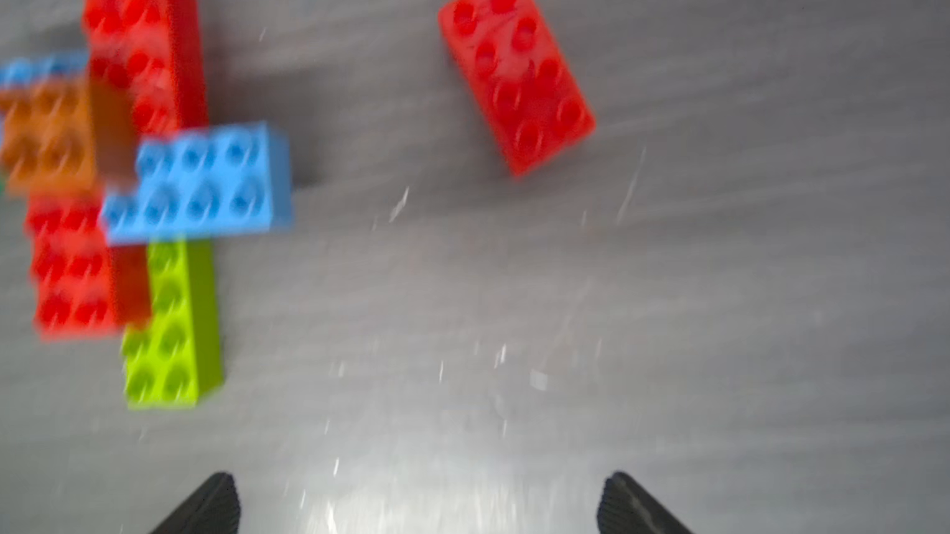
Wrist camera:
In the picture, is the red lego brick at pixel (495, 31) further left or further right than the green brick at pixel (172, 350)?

Right.

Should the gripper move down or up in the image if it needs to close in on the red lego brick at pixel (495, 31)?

Up.

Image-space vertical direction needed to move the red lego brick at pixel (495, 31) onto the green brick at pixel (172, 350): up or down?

Down.

